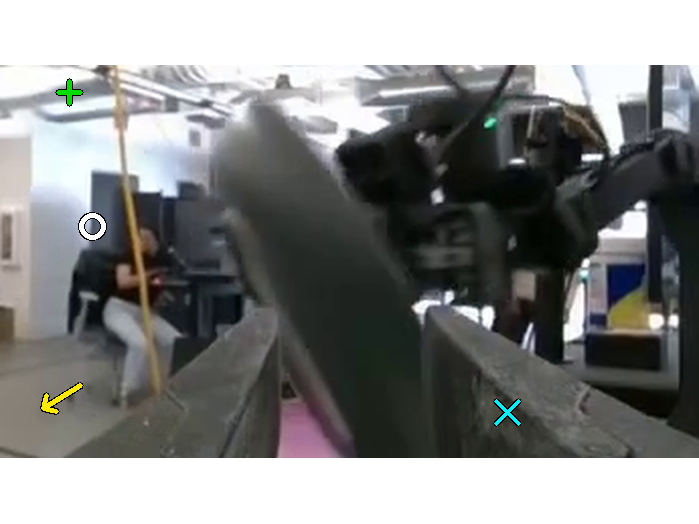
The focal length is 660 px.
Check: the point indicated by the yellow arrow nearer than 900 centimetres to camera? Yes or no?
yes
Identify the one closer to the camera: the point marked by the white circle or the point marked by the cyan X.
the point marked by the cyan X
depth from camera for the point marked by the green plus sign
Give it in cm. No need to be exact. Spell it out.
five hundred forty-nine centimetres
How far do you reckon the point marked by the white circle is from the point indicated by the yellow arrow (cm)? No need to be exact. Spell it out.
two hundred eight centimetres
